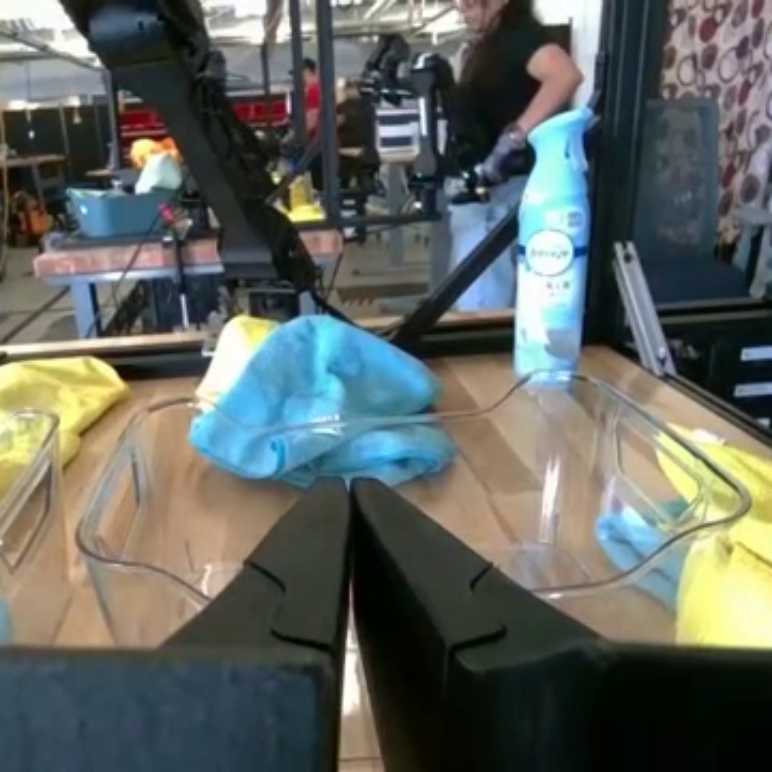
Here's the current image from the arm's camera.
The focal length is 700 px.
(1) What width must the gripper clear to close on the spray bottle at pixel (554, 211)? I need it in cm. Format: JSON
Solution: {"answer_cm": 5.6}
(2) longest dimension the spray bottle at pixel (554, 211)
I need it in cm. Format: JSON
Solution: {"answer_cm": 22.0}
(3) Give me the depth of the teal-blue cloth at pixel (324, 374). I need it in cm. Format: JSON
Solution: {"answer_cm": 57.1}
